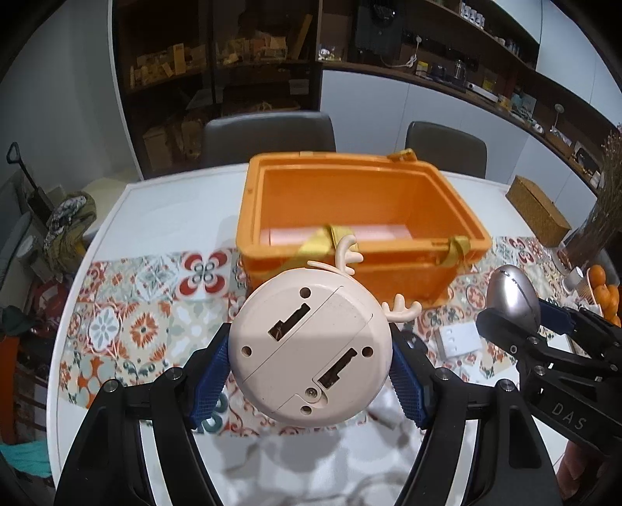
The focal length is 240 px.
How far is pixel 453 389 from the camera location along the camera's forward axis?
0.062 meters

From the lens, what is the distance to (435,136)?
1.941ft

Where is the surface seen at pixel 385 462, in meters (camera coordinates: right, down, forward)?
(0.092, 0.234, 0.199)

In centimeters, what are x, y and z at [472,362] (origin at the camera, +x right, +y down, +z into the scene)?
(24.9, 14.8, 27.6)

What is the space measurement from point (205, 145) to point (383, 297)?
1.902 ft

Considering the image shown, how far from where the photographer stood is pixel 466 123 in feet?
2.939

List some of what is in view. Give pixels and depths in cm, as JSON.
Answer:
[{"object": "white table", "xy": [175, 202], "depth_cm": 47.3}]

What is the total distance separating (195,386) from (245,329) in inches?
1.23

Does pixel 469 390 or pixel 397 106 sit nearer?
pixel 469 390

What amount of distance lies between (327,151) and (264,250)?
54.1 centimetres

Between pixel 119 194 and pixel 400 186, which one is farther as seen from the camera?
pixel 119 194

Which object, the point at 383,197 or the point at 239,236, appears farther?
the point at 383,197

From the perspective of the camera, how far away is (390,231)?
16.37 inches

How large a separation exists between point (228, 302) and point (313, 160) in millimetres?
236

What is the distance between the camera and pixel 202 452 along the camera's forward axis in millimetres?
196

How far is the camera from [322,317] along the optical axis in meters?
0.088

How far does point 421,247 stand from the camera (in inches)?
8.36

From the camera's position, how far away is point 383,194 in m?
0.368
